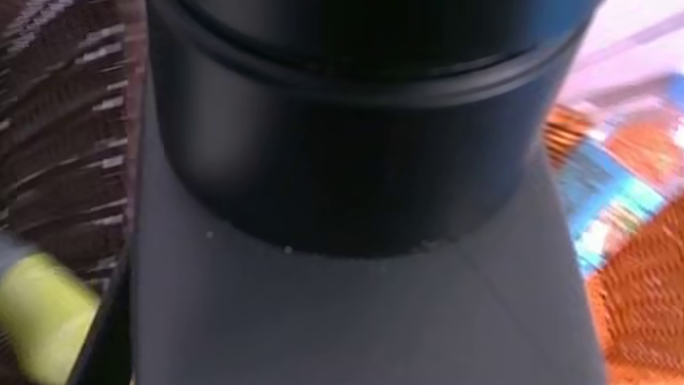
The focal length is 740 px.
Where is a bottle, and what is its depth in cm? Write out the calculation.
Pixel: (628, 168)
Edge pixels: (575, 105), (667, 203)
Size in the image = sqrt((667 - 575)^2 + (203 - 105)^2) = 134 px
Real size ≈ 9.0 cm
Depth = focal length * real size / size in the image = 740 * 9.0 / 134 = 49.7 cm
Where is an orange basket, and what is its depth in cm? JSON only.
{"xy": [658, 312], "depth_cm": 59.7}
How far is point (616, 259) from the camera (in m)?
0.626
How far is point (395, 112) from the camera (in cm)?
7.3
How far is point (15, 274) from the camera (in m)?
0.227
